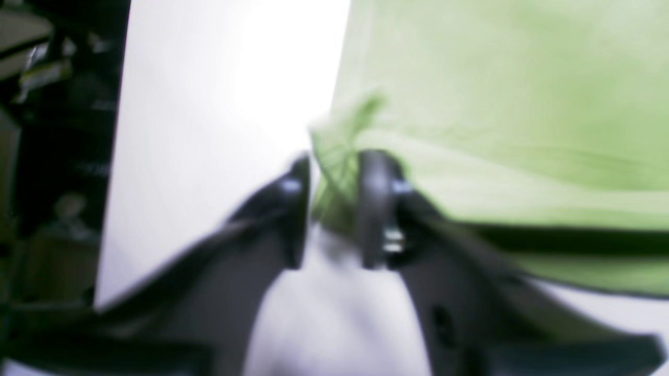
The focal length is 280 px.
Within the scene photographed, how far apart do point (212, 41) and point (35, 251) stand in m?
1.86

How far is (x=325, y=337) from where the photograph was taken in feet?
0.70

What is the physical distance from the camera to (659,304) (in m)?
0.16

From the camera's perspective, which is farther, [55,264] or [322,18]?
[55,264]

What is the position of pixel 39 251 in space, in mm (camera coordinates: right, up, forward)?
(-1488, -302, 1379)

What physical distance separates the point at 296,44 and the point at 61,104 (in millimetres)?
1007

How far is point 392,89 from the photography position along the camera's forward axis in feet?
0.64

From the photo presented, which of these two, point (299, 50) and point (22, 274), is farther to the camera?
point (22, 274)

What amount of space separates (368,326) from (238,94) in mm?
211

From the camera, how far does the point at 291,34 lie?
8.96 inches

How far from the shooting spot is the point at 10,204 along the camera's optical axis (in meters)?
0.87

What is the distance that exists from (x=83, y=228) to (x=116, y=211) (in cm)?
76.4

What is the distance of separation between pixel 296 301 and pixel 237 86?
182 millimetres

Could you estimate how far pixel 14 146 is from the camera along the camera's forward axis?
85.7 cm

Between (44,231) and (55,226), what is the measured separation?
47 mm

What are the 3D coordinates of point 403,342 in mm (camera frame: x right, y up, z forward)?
(45, -107, 200)

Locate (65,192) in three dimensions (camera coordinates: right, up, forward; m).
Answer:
(-0.810, -0.006, 0.825)

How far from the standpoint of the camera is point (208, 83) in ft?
0.81

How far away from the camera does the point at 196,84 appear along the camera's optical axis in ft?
0.82

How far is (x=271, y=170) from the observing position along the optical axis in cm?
22.8
